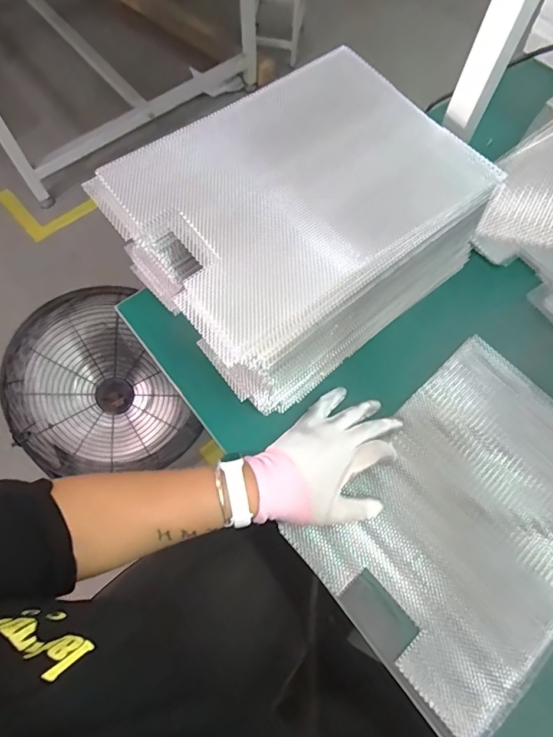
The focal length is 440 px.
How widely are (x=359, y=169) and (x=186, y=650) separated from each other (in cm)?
56.2

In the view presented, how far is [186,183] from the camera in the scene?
44.0cm

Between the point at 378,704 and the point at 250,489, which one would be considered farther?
the point at 378,704

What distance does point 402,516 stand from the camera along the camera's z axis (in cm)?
46.7

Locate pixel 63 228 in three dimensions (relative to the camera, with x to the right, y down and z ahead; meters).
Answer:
(-0.730, -0.481, 1.515)

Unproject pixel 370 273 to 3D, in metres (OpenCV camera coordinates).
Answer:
(0.088, -0.088, 0.411)

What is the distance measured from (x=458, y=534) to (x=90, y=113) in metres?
1.900

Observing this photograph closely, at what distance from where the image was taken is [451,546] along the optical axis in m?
0.457

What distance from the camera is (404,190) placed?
48.3 centimetres

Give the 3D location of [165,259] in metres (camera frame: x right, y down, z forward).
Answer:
(-0.114, -0.112, 0.453)

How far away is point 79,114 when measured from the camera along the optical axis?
165.8 cm

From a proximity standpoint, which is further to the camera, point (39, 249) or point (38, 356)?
point (39, 249)

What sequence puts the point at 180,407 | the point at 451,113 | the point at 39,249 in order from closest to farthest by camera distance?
the point at 451,113
the point at 180,407
the point at 39,249

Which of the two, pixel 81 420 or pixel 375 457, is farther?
pixel 81 420

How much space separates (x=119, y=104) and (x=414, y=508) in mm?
1856

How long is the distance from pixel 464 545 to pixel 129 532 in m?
0.336

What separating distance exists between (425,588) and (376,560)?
0.054 meters

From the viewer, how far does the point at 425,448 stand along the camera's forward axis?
0.493 m

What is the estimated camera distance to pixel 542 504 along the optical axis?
0.465 m

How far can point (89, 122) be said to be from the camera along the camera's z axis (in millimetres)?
1721

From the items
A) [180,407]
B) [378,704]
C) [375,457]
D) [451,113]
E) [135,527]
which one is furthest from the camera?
[180,407]

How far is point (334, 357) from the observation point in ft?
1.649

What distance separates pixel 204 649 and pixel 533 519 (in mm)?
390
